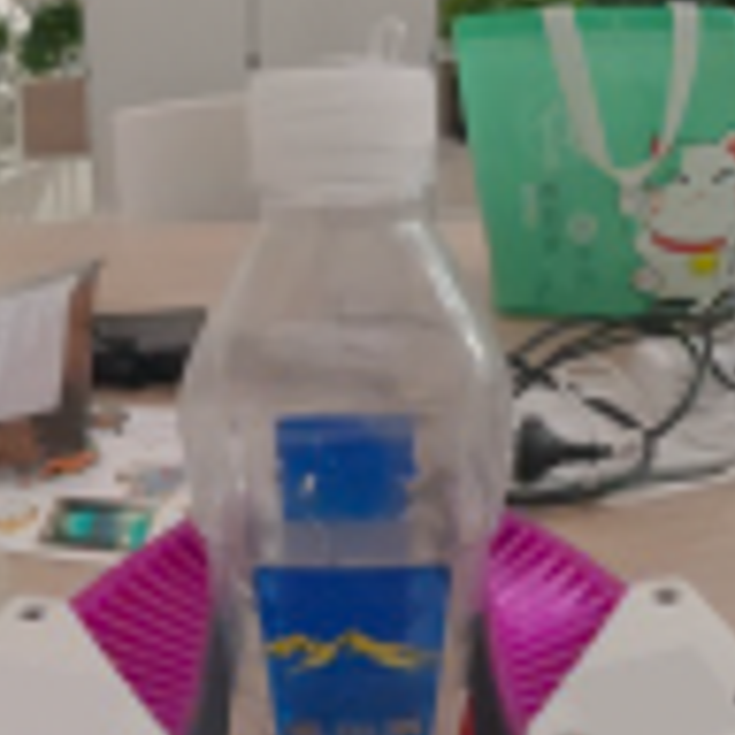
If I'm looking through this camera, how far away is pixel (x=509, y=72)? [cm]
About 47.9 cm.
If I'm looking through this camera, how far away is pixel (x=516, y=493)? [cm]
About 32.6 cm.
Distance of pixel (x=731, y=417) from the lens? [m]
About 0.383 m.
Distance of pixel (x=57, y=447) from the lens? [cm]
About 34.6 cm.
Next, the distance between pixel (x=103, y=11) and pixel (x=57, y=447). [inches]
About 106.9 in.
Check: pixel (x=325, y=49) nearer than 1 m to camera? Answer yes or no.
No.
